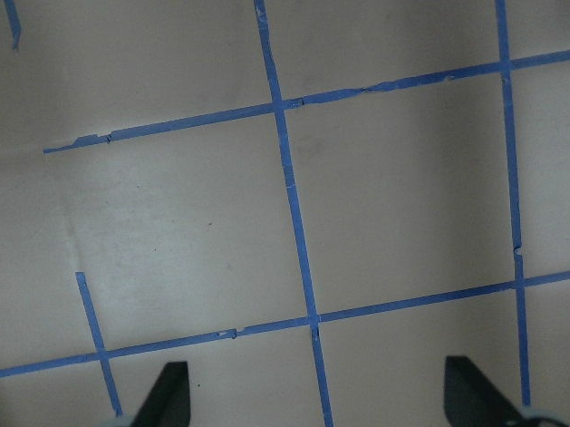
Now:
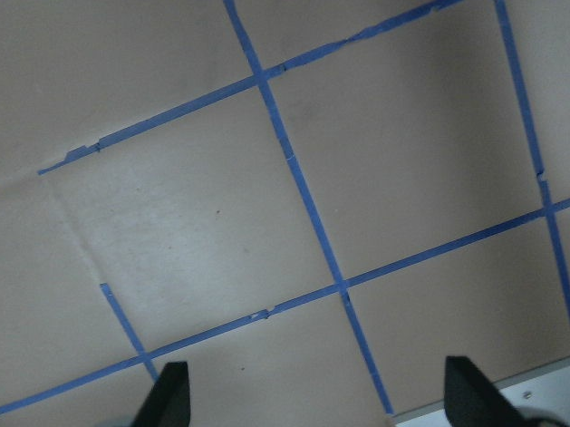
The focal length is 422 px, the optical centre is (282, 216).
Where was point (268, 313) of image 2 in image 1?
[236, 333]
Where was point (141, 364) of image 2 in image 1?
[97, 362]
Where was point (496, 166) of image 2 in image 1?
[478, 233]
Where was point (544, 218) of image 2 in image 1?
[514, 291]
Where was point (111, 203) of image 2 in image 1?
[108, 194]
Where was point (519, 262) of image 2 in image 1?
[485, 329]
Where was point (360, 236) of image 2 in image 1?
[341, 274]
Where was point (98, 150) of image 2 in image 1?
[108, 141]
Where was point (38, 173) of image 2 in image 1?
[43, 151]
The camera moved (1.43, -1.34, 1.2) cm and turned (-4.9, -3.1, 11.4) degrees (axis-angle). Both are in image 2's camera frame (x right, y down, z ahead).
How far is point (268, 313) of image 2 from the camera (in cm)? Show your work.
Same point in image 1: (236, 333)
Lens distortion: small
Without the rotation = (236, 333) rotated by (4.9, 3.1, -11.4) degrees = (279, 299)
Disparity in y = 299 − 313 = -14 px
Pixels from centre = 299 − 216 = 83 px
Depth = (focal length × move down − pixels from centre × move ahead) ÷ disparity = (422 × (-1.34) − 83 × 1.2) ÷ (-14) = (-565.48 − 99.6) ÷ (-14) = -665.08 ÷ (-14) = 47.5 cm
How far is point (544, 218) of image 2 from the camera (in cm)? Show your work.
Same point in image 1: (514, 291)
Lens distortion: small
Without the rotation = (514, 291) rotated by (4.9, 3.1, -11.4) degrees = (550, 206)
Disparity in y = 206 − 218 = -12 px
Pixels from centre = 206 − 216 = -10 px
Depth = (focal length × move down − pixels from centre × move ahead) ÷ disparity = (422 × (-1.34) − (-10) × 1.2) ÷ (-12) = (-565.48 − (-12)) ÷ (-12) = -553.48 ÷ (-12) = 46.1 cm
